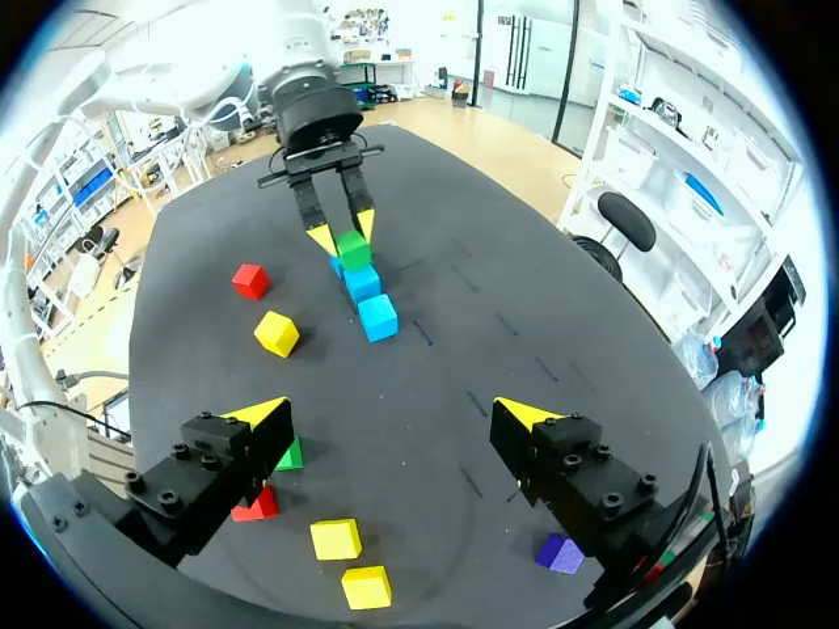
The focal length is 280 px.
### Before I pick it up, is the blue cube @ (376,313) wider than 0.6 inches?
Yes

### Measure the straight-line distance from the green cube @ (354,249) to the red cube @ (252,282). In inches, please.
5.1 inches

